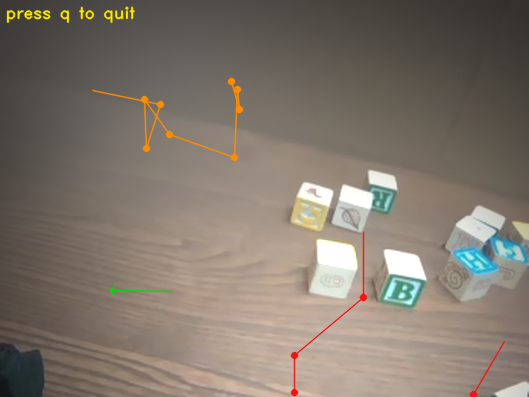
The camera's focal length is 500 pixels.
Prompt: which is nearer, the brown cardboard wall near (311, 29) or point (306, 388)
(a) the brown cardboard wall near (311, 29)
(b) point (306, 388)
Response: b

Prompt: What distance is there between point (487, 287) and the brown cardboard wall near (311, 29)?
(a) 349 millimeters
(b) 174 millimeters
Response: a

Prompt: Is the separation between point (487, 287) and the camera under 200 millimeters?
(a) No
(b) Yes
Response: a

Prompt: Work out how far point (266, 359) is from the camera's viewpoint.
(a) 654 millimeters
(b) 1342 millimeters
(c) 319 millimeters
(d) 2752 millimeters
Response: c

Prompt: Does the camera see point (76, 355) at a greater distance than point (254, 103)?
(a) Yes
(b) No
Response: b

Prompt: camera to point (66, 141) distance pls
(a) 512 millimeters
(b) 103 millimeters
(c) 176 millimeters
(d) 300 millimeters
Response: a

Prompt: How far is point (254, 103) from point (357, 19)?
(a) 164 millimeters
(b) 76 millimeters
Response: a

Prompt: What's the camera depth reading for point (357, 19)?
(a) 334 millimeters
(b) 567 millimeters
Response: b

